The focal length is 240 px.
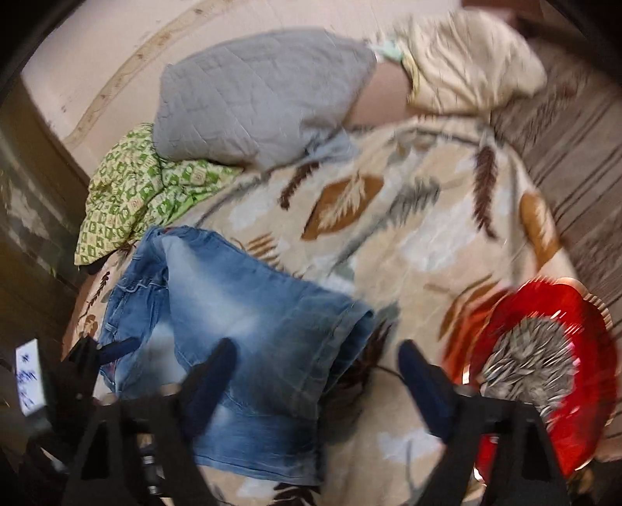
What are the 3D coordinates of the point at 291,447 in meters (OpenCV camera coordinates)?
(-0.022, 0.163, 0.184)

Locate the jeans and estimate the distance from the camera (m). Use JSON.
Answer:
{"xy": [240, 310], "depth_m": 0.288}

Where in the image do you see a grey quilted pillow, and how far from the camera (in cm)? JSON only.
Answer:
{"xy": [257, 97], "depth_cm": 37.3}

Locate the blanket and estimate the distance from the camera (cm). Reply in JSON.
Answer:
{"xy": [407, 234], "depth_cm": 28.6}

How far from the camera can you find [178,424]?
0.179 feet

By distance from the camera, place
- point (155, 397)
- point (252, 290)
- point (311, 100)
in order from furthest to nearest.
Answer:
point (311, 100), point (252, 290), point (155, 397)

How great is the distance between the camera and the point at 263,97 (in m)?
0.37

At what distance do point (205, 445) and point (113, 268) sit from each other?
0.61 metres

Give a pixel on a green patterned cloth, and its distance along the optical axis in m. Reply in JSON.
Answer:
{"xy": [135, 194], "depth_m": 0.475}

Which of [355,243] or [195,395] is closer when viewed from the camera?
[195,395]

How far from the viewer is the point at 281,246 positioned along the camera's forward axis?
0.35 meters

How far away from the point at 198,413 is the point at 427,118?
62.0 cm

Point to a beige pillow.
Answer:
(465, 66)

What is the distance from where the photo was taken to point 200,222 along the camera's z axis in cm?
46.1

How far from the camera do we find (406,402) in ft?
0.62

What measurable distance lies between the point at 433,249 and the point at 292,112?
0.35 metres

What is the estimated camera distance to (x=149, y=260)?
0.38 m

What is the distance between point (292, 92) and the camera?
0.36 metres

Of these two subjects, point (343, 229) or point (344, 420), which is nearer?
point (344, 420)

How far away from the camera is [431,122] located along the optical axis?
0.41 metres

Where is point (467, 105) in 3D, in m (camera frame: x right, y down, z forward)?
(0.339, -0.376, 0.350)

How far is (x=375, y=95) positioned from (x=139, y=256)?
0.64 metres
